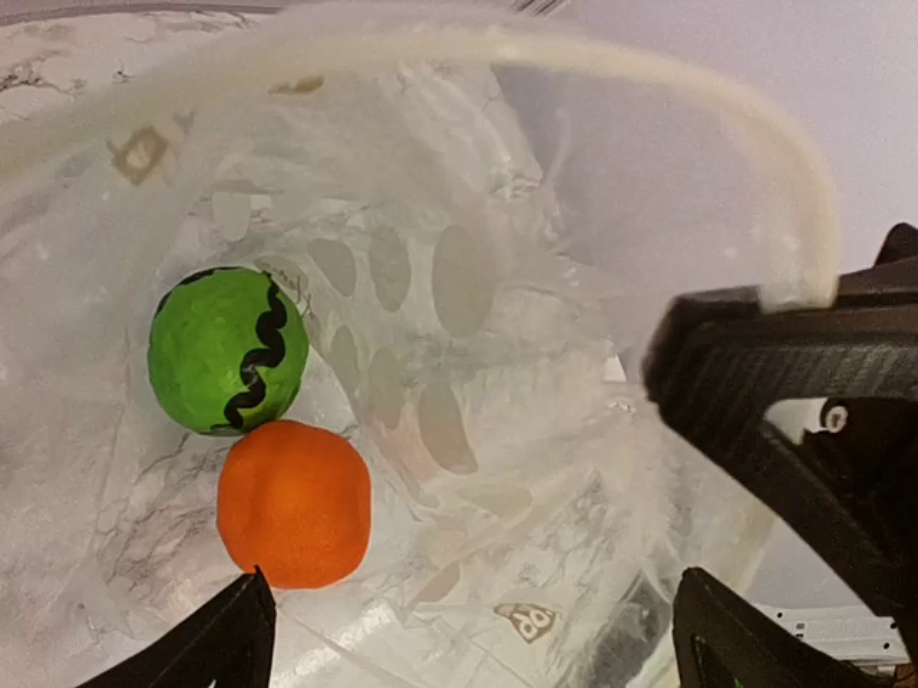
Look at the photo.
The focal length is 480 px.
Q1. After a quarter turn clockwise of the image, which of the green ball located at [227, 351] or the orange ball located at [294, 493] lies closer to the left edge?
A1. the orange ball

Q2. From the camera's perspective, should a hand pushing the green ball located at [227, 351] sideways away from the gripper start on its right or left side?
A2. right

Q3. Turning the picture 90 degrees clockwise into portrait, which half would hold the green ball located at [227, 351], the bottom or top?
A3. top

